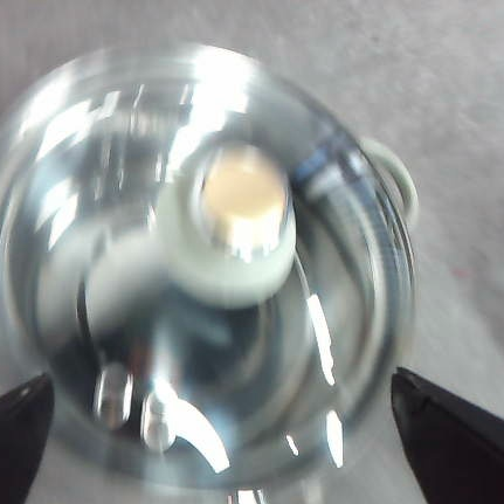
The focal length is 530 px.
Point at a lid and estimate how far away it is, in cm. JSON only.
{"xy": [181, 282], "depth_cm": 25.8}
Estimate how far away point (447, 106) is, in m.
0.559
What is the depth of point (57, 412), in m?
0.248
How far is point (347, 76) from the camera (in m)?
0.536
